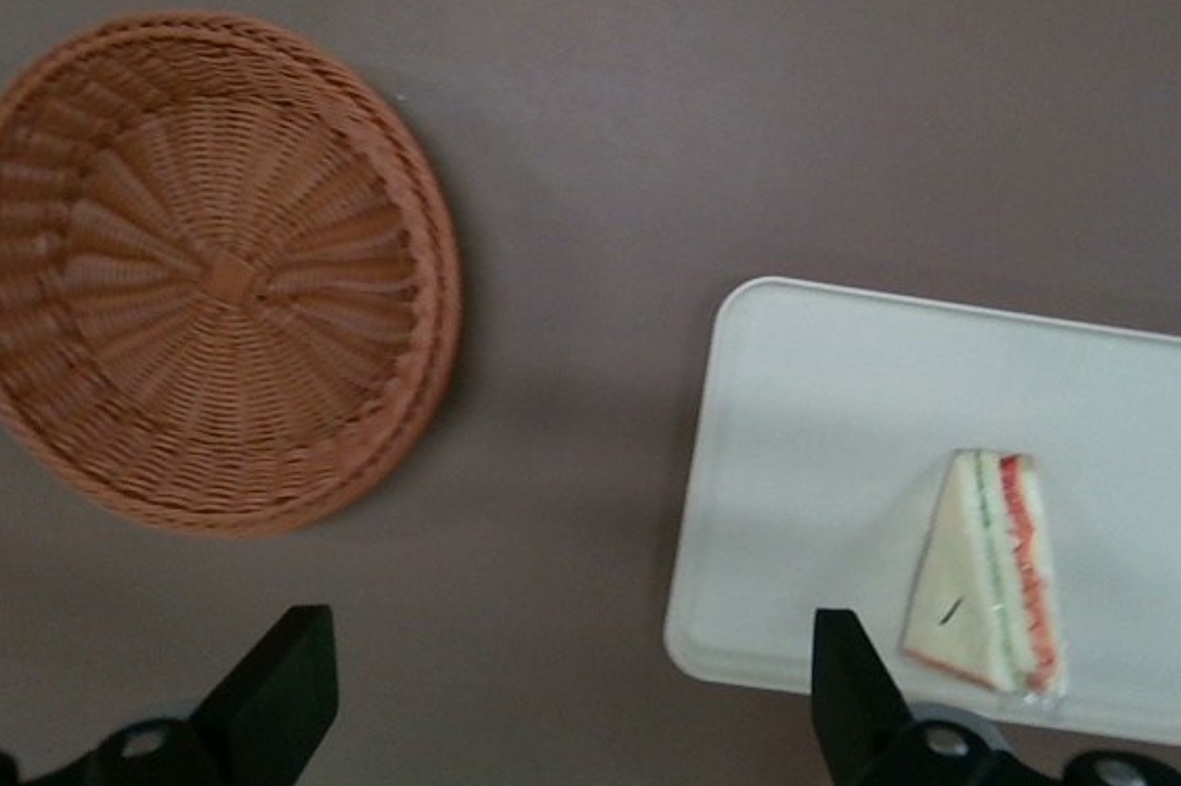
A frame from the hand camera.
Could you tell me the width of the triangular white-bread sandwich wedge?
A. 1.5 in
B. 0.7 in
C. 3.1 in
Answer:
C
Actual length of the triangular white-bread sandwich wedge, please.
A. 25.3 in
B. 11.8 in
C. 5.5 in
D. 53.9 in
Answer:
C
